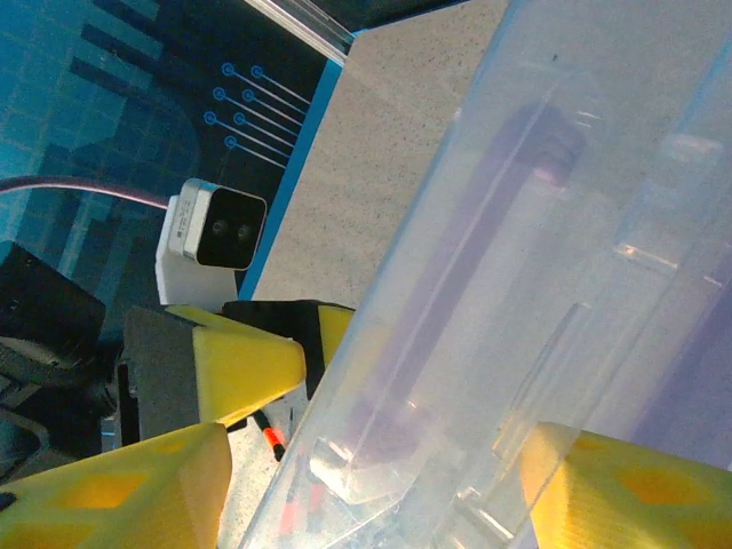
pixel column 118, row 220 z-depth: 24.3 in
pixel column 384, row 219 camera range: 18.9 in
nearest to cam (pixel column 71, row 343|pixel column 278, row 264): pixel column 71, row 343
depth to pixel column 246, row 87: 26.1 in
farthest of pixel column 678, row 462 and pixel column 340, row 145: pixel column 340, row 145
